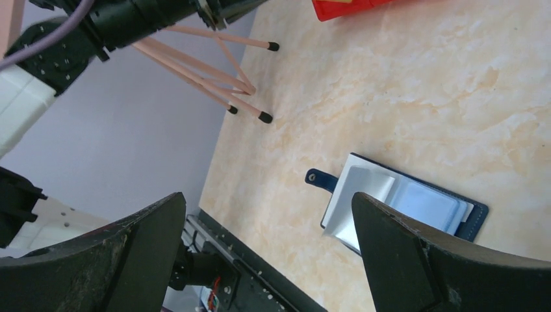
Depth-wise, the spot at pixel (321, 26) exceeds the spot at pixel (305, 207) by 104 mm.
Relative to the camera, the spot at pixel (211, 15) sits at a depth of 305 mm.
Between the spot at pixel (231, 190) and the spot at pixel (475, 176), the one closer to the camera is the spot at pixel (475, 176).
